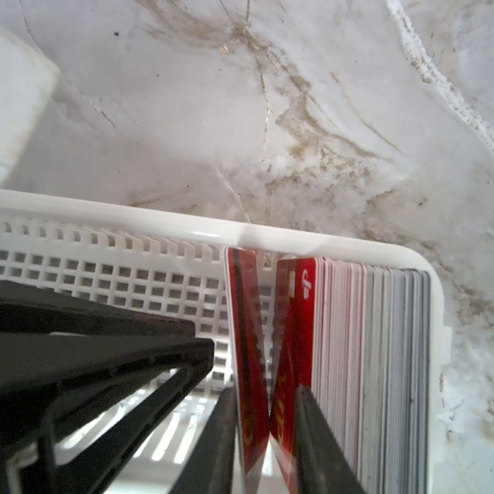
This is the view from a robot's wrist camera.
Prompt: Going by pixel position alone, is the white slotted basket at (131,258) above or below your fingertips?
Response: The white slotted basket at (131,258) appears above the fingertips in the camera image.

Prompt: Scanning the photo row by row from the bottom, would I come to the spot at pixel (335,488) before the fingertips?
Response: Yes.

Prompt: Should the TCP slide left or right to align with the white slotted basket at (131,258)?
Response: For the white slotted basket at (131,258), it's left.

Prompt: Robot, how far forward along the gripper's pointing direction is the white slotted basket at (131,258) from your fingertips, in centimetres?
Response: About 7.0 centimetres, forward only.

